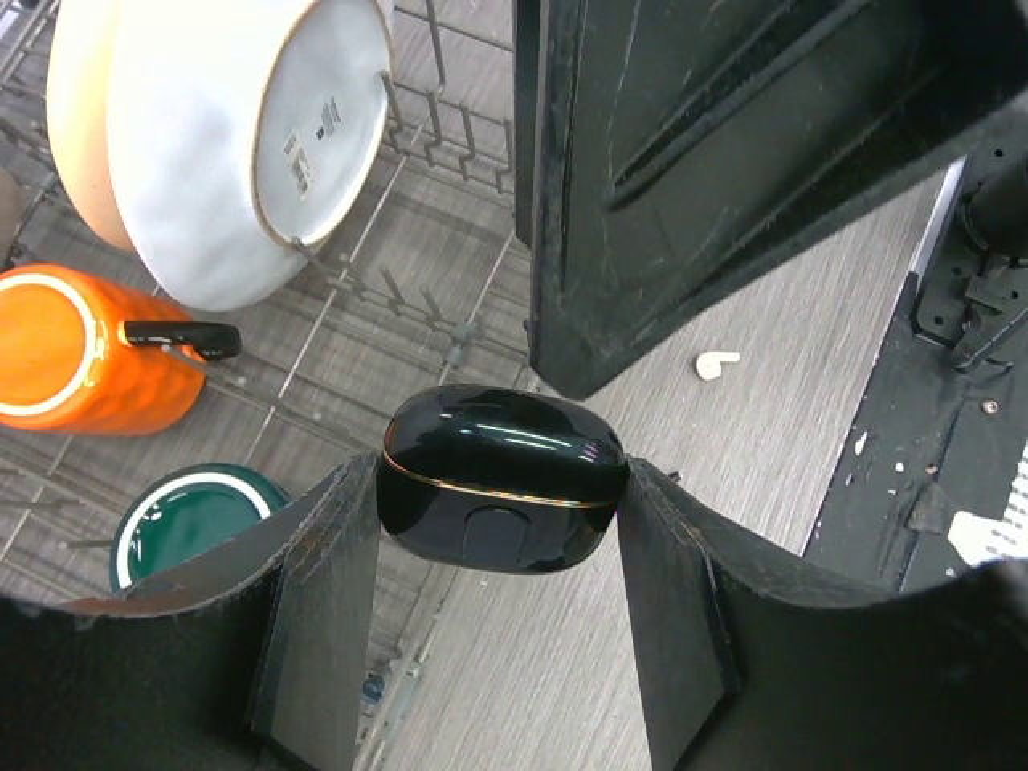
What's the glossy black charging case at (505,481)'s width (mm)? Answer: Maybe 50 millimetres.
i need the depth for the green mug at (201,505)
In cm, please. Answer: 29.0 centimetres, roughly.
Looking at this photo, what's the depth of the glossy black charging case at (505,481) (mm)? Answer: Approximately 126 millimetres.
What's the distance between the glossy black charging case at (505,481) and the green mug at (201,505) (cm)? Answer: Roughly 22.0 centimetres in a straight line.
